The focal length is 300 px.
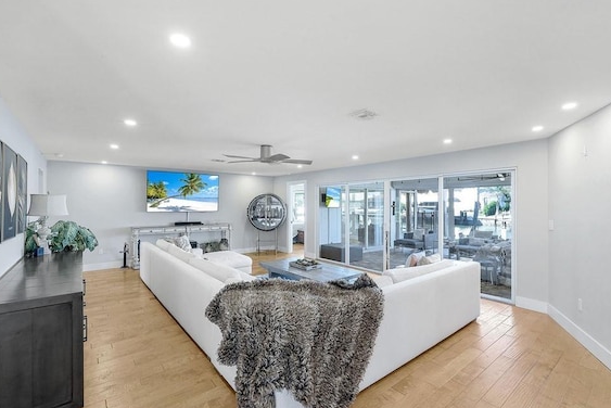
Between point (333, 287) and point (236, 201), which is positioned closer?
point (333, 287)

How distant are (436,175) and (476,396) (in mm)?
3509

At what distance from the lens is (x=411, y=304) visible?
2.45m

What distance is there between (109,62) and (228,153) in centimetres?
310

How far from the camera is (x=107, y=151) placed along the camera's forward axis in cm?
489

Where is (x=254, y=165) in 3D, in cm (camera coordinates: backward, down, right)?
(-641, -82, -108)

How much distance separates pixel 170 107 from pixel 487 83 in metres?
2.62

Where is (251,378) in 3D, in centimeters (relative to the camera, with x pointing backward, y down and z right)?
(-164, 96, -30)

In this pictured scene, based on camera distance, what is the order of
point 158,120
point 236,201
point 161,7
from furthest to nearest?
point 236,201, point 158,120, point 161,7

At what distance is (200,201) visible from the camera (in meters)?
7.53

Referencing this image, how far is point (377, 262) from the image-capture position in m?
6.24

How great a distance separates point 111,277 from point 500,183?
676 centimetres

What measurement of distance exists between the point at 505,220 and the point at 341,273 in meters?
2.52

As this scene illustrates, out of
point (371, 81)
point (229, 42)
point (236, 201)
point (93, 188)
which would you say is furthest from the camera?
point (236, 201)

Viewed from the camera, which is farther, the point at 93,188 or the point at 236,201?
the point at 236,201

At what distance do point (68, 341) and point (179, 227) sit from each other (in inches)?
205

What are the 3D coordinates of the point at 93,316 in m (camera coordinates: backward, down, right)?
(-3.62, 1.35, -2.53)

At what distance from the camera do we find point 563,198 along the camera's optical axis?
10.9ft

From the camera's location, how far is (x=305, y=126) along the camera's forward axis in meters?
3.30

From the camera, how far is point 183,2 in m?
1.34

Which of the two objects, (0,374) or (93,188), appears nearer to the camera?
(0,374)

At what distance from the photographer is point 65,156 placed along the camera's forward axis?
5.42 metres

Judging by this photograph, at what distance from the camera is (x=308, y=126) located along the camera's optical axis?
3295 mm
